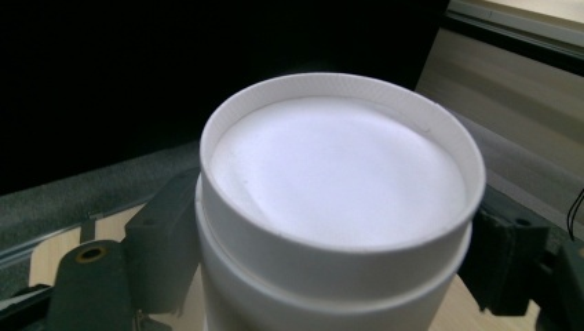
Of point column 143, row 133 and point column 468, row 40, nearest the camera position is point column 143, row 133.
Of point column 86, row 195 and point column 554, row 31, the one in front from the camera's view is point column 554, row 31.
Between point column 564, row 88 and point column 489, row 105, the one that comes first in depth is point column 564, row 88.
